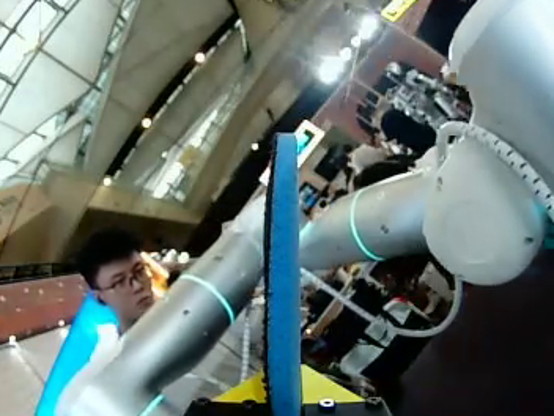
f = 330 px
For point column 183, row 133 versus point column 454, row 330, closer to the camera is point column 454, row 330.
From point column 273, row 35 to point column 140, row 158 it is 3.60 m.
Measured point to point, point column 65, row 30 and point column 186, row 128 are 3.33 m apart.
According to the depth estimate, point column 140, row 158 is 6.01 m from the camera.
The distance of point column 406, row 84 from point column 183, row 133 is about 4.42 m.
